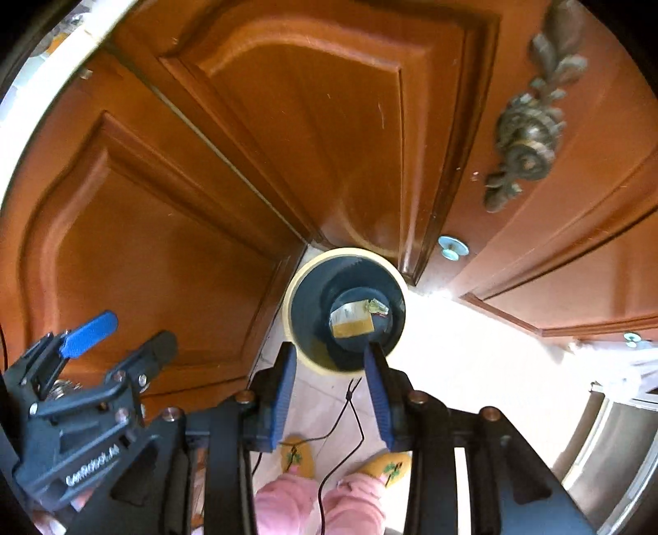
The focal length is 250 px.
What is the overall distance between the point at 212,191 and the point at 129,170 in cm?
14.3

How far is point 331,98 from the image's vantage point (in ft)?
0.41

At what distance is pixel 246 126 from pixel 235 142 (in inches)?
2.09

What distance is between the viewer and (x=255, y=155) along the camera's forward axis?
0.27 metres

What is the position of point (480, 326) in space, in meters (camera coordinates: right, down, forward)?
(0.384, 0.111, 0.554)

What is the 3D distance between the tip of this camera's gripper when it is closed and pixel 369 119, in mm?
140

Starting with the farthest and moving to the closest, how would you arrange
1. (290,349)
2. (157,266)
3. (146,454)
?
(157,266) > (290,349) > (146,454)

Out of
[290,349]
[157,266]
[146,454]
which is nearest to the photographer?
[146,454]

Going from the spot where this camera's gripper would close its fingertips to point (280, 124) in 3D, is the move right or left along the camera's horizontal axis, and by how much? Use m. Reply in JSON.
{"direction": "left", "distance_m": 0.043}

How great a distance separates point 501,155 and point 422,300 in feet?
1.75

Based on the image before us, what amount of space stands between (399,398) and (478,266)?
0.25 m

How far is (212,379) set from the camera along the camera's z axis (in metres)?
0.48

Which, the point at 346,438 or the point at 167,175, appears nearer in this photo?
the point at 167,175

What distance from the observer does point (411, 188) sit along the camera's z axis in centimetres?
19.3

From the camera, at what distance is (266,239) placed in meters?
0.49

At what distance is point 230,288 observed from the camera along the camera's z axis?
1.534 ft

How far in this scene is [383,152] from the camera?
0.535 ft

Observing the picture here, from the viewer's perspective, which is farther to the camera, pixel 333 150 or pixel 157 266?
pixel 157 266

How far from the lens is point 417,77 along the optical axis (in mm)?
84

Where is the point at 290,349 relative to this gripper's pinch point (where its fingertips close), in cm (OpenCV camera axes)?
(-2.0, -0.5, -1.3)

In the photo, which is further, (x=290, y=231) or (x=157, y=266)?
(x=290, y=231)

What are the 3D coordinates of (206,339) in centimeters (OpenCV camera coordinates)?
(-24.1, 11.1, 44.3)

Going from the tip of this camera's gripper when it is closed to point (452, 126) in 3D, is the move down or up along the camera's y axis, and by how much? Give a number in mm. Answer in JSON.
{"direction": "up", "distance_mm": 119}

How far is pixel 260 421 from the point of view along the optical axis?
69 mm

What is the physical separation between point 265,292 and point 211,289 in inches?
6.77

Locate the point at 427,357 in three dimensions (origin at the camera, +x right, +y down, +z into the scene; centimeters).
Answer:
(24.2, 18.5, 57.3)

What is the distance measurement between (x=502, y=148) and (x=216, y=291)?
0.46 m
